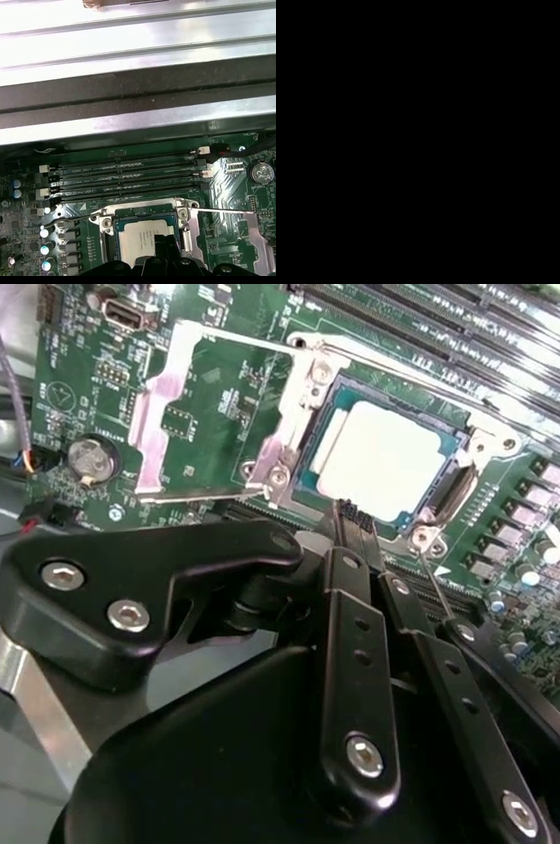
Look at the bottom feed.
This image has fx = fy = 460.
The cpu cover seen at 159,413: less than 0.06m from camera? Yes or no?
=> no
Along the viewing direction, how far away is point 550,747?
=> 0.090m
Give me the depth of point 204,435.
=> 0.199m
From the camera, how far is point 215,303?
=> 0.171m
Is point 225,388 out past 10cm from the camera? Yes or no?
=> yes
